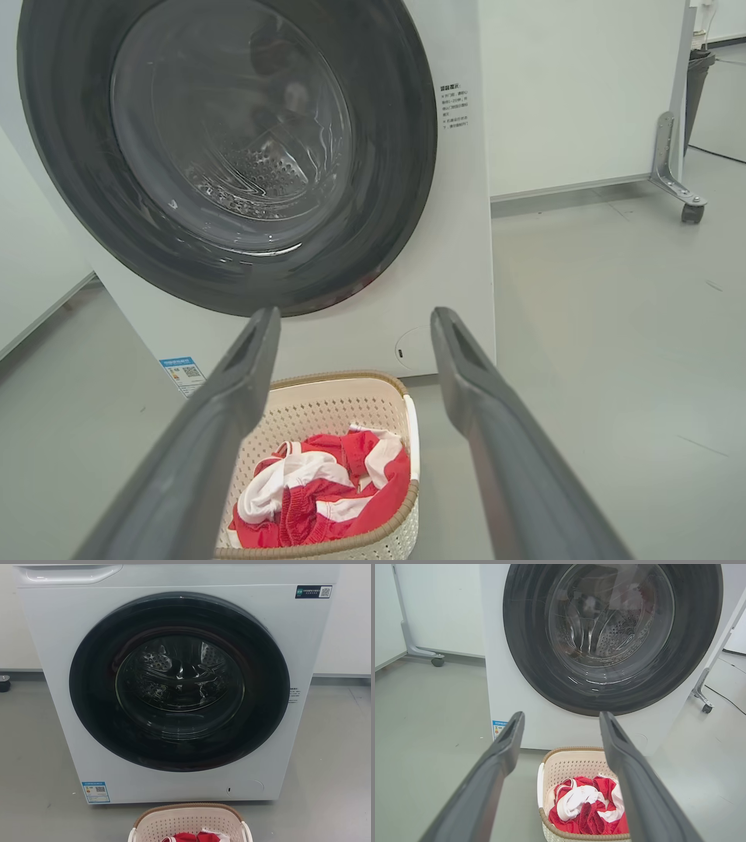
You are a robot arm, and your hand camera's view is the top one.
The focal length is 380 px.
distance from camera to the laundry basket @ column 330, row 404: 55.0 centimetres
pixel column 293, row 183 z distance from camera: 55.3 centimetres
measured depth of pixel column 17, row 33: 40.0 centimetres
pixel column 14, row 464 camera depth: 74.7 centimetres
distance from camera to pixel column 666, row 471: 46.6 centimetres
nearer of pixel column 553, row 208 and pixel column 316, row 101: Pixel column 316, row 101
